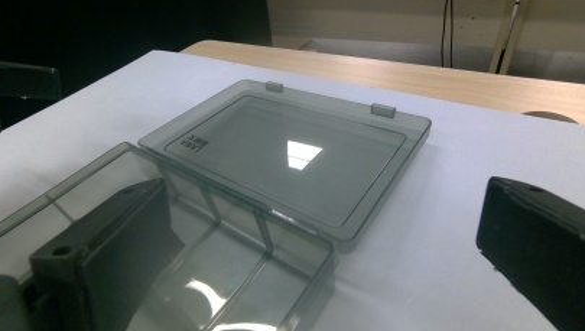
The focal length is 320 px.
I'd like the distance from the camera to the surface at (371, 91).
319 millimeters

If I'm looking through this camera, how far away is the surface at (566, 99)?
295 millimeters

Which is closer to where the photo was taken from, the surface at (465, 256) or the surface at (113, 31)?
The surface at (465, 256)

Guess how far the surface at (383, 46) is from the lens.
1600 millimeters

From the camera's point of view, is the surface at (42, 19) or the surface at (467, 266) farther away?
The surface at (42, 19)

So how far is the surface at (42, 19) from the surface at (465, 256)?
858 millimeters

